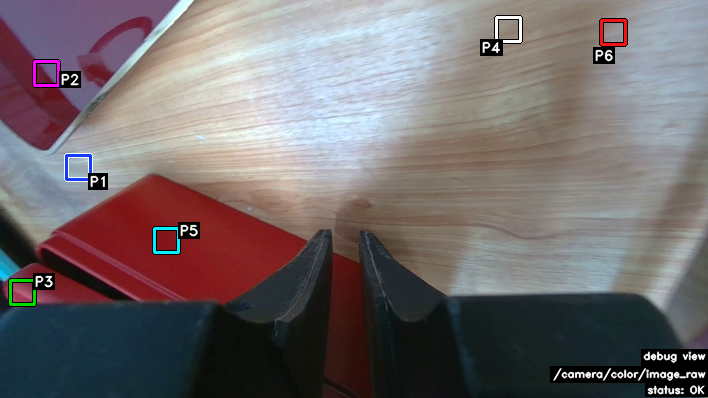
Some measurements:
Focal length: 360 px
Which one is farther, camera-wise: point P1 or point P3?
Point P1 is the farther one.
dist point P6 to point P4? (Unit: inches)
Straight line: 1 inch.
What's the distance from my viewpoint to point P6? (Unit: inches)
3 inches.
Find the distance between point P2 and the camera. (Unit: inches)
Looks like 7 inches.
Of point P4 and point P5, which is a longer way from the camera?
I think point P5.
